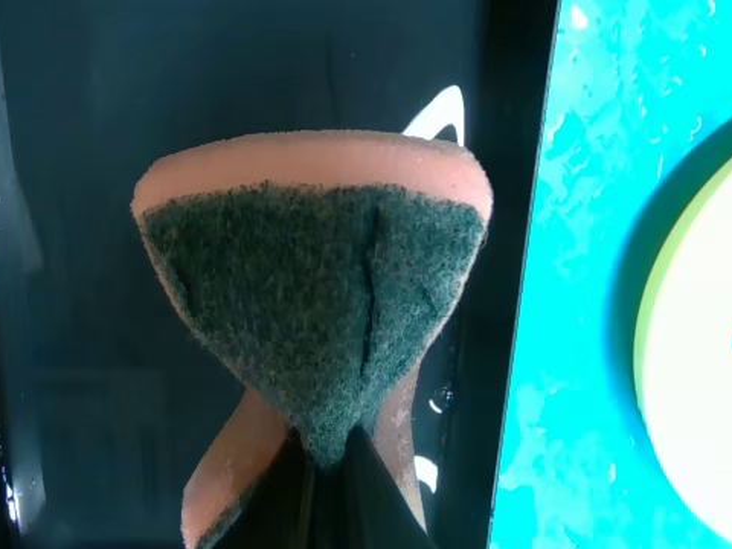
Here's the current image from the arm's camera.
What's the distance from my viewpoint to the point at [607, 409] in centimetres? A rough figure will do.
Approximately 20 centimetres
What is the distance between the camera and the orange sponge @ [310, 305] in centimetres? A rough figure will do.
Approximately 8 centimetres
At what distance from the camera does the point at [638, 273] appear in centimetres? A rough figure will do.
Approximately 19 centimetres
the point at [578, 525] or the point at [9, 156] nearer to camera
The point at [9, 156]
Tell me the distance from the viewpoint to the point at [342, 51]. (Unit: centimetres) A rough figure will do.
Approximately 16 centimetres
